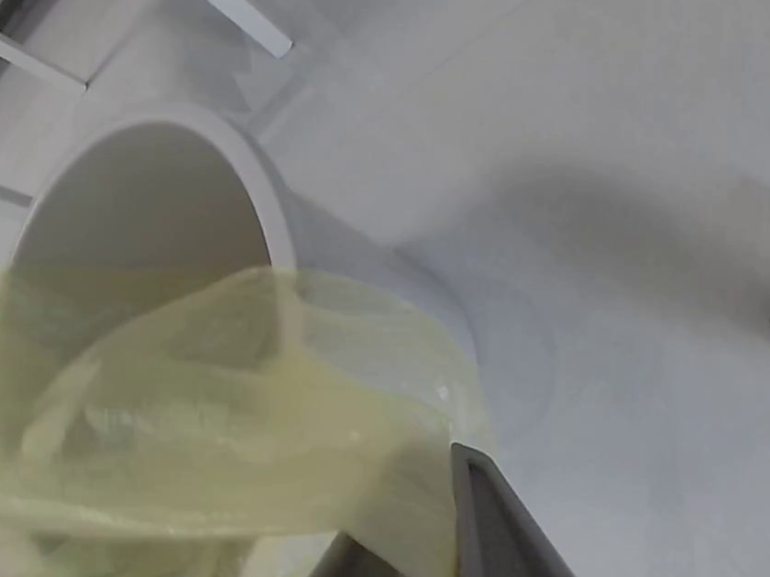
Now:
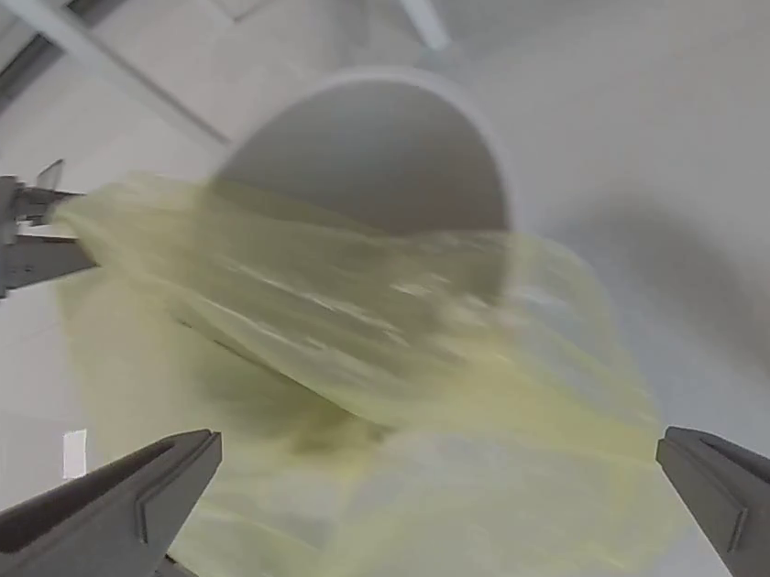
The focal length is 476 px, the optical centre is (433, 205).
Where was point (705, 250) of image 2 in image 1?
[628, 202]
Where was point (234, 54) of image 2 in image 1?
[92, 119]
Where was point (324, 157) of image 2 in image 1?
[130, 228]
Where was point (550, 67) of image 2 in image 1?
[405, 39]
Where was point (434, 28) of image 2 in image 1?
[272, 32]
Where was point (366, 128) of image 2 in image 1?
[155, 182]
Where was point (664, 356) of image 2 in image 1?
[611, 341]
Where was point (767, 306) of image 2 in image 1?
[718, 248]
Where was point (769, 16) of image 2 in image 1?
out of view
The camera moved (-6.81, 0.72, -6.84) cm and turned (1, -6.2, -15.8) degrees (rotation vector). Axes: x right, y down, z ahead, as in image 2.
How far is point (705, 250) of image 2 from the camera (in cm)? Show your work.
Match in image 1: (628, 202)
Lens distortion: too large to triangulate
Estimated depth ≈ 38.2 cm
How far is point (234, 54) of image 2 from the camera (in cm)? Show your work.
Match in image 1: (92, 119)
Lens distortion: too large to triangulate
Estimated depth ≈ 80.5 cm
